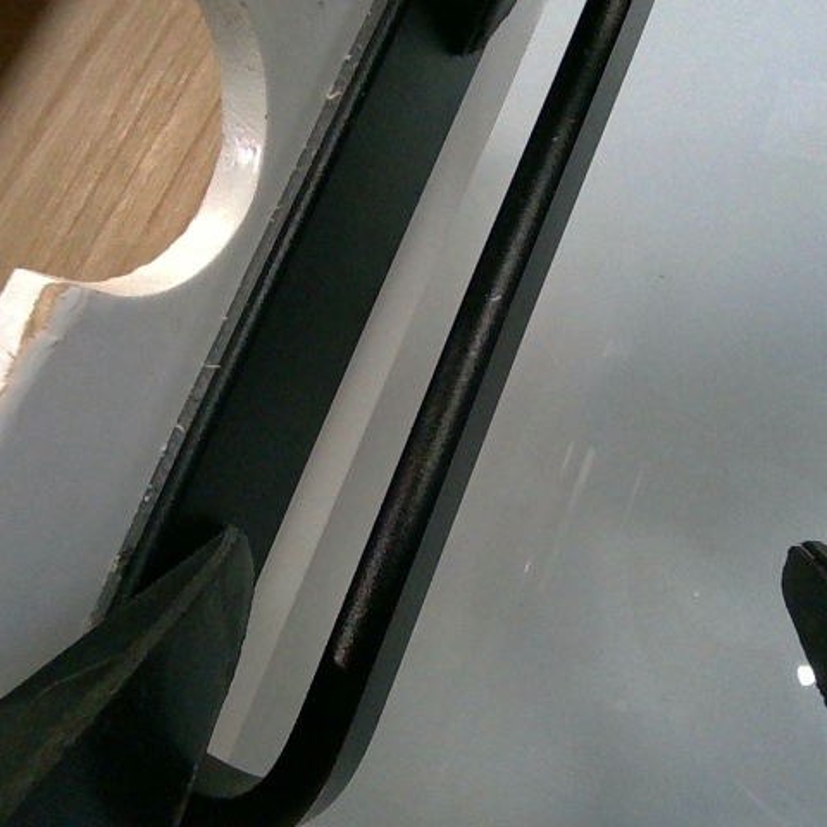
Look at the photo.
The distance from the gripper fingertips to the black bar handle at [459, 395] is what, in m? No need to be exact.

The black bar handle at [459, 395] is 0.03 m away.

